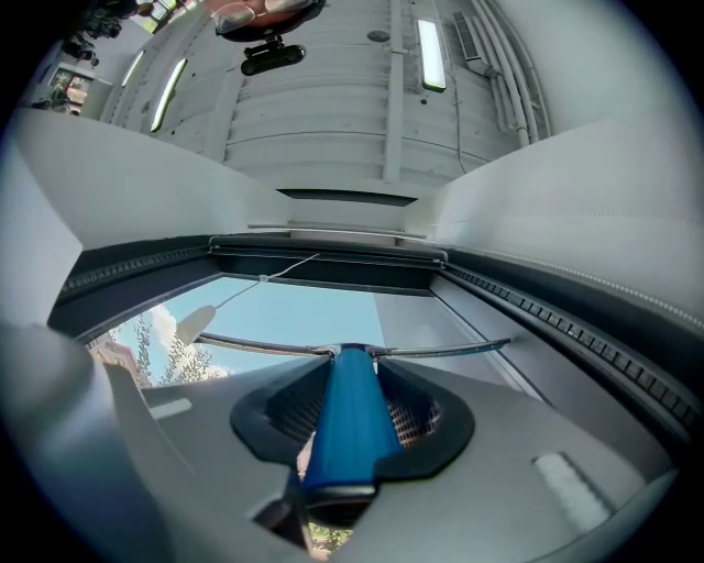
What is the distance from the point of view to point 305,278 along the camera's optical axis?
0.44m

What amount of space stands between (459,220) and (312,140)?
148.4cm

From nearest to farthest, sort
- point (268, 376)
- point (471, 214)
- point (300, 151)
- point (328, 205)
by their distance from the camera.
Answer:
point (268, 376)
point (471, 214)
point (328, 205)
point (300, 151)

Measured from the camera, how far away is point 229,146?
1.20m

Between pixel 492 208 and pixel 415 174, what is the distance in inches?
49.31

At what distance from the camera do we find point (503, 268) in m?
0.24

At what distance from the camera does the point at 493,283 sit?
0.23 meters

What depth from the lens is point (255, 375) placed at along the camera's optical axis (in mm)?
64

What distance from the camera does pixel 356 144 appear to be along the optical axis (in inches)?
48.24

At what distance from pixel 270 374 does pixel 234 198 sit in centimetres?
69.1

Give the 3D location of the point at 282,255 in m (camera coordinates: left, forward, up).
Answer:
(0.183, 0.387, 0.051)

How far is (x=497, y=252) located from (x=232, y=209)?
2.664 ft

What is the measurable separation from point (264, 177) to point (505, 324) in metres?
1.84

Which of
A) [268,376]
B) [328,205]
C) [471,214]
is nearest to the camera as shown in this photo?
[268,376]

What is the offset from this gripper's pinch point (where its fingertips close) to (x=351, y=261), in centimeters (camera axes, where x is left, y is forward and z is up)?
(0.4, 27.9, 8.9)

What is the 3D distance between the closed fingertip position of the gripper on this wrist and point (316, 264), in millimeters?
325

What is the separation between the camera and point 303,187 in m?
1.14

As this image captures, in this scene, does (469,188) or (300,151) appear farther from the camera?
(300,151)

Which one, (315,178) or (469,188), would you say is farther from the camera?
(315,178)

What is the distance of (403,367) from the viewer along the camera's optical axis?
0.277 feet

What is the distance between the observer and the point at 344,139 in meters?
1.21

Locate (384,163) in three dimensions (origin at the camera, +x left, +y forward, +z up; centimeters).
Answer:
(-22.1, 115.0, 89.1)

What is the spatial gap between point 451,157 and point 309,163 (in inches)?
51.38

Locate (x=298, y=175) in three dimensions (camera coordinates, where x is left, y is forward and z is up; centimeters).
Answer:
(51.4, 130.3, 90.1)

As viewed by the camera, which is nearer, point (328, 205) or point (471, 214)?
point (471, 214)

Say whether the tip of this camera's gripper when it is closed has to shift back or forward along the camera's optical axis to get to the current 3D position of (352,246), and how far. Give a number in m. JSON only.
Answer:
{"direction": "forward", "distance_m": 0.302}

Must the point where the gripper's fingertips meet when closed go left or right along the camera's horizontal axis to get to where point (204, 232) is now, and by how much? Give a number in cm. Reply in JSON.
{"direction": "left", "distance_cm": 46.2}
